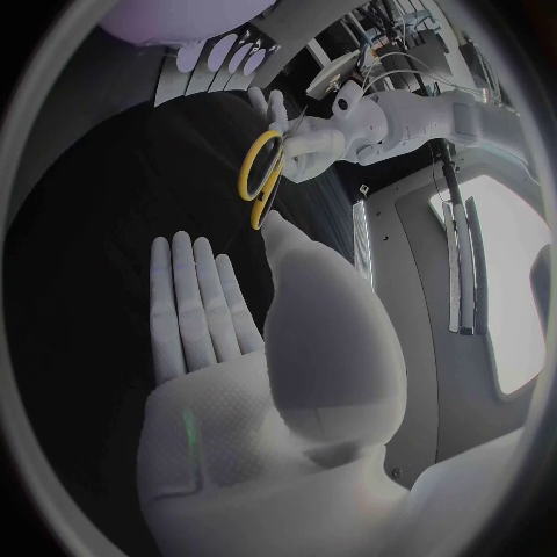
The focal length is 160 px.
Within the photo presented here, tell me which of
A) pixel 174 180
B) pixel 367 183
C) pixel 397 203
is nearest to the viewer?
pixel 174 180

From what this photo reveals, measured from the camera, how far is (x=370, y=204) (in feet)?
7.58

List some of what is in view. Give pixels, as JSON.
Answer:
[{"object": "scissors", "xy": [260, 174]}]

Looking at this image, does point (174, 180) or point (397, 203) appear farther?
point (397, 203)

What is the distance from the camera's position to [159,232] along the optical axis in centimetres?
41.9

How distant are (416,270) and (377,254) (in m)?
0.54

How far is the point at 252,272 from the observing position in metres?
0.71

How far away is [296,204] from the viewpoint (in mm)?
1143

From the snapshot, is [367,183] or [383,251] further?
[367,183]

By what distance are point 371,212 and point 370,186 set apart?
53.3cm

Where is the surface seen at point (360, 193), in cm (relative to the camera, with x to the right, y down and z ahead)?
(159.7, -125.7, 251.9)

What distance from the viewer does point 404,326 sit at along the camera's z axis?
3.578 feet

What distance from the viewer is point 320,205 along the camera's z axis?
4.925 feet

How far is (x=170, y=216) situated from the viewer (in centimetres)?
45.6

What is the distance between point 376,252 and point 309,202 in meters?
1.13

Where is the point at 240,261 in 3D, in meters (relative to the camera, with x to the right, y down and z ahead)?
(-0.150, -0.053, 0.674)

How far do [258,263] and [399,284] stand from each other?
1.49m

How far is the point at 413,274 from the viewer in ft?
4.06
